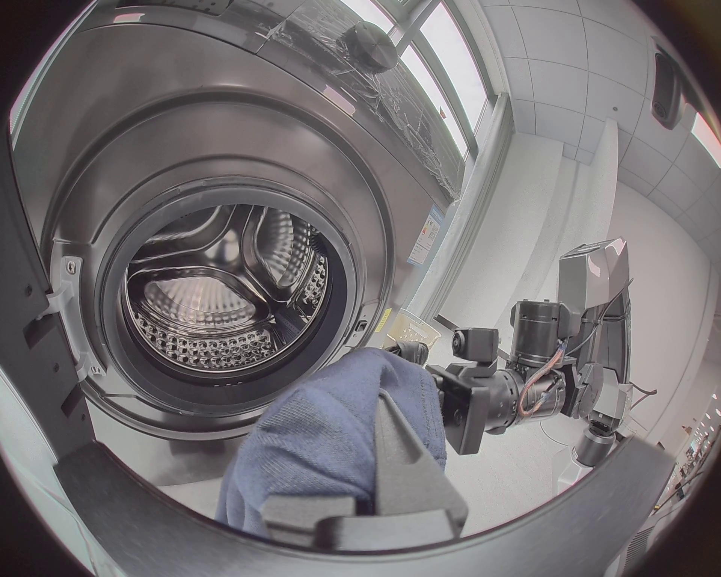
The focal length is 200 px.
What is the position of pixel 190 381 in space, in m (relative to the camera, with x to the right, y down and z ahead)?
(-0.258, 0.142, 0.222)

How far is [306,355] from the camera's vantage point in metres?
0.34

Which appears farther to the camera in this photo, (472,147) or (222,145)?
(472,147)

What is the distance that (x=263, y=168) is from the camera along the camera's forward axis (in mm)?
142

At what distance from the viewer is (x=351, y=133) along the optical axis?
0.16 m

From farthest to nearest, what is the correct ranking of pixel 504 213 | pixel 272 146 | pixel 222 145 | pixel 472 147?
pixel 504 213 > pixel 472 147 > pixel 272 146 > pixel 222 145

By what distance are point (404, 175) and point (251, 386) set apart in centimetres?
40.5

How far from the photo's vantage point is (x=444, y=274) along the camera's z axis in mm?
1798

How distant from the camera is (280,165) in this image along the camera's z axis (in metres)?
0.15

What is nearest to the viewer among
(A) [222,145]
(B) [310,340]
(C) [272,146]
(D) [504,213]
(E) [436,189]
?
(A) [222,145]

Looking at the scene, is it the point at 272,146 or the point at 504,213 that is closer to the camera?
the point at 272,146

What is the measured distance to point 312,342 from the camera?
352 mm

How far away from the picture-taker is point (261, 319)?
54.6cm

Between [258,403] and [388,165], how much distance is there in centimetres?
39.4

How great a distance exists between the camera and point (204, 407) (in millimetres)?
203

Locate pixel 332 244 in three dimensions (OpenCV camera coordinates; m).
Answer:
(-0.032, -0.052, 0.226)

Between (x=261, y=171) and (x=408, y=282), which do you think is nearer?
(x=261, y=171)

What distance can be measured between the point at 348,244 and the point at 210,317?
434 mm

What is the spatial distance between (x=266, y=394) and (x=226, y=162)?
12.61 inches

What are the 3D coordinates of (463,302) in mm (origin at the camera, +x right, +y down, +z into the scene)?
(1205, 164, 2096)

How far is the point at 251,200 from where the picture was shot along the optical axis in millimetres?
145

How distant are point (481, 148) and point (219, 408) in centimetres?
240.3

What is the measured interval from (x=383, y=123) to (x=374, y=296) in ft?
0.84
